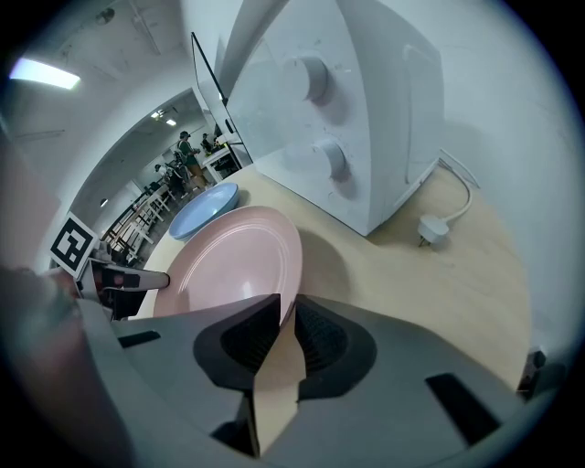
> distance camera pixel [311, 126]
I need it in cm. Leave out the unit.
12.8
> Can you tell how far pixel [201, 298] is from the camera? I need it in cm. Leave out the unit.
17.0
> Is the gap between the camera and pixel [337, 186] smaller than 30 centimeters?
Yes.
